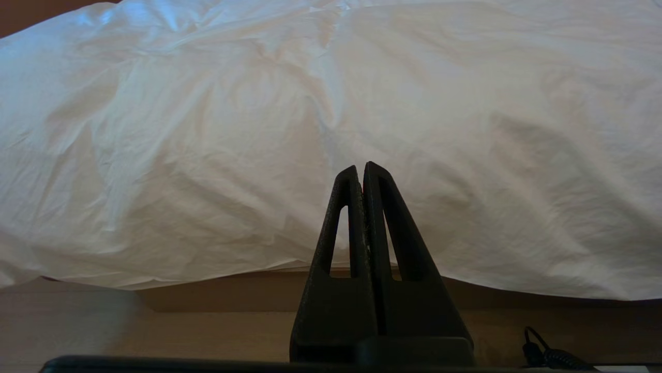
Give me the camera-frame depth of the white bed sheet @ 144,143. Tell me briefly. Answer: 43.1 centimeters or so.
